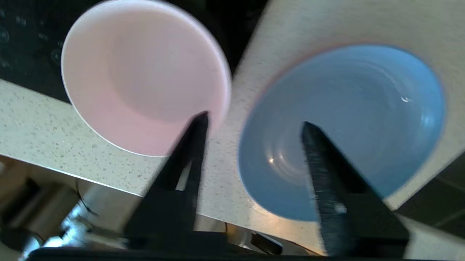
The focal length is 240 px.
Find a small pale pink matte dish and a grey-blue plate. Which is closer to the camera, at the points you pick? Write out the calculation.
Small pale pink matte dish: pixel (146, 74), depth ≈ 21.0 cm
Grey-blue plate: pixel (362, 90), depth ≈ 24.1 cm
Depths: 21.0 < 24.1
Closer: small pale pink matte dish
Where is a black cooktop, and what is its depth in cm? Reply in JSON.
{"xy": [36, 20], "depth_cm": 19.3}
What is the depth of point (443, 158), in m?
0.292
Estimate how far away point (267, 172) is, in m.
0.267
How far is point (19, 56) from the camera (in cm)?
20.8
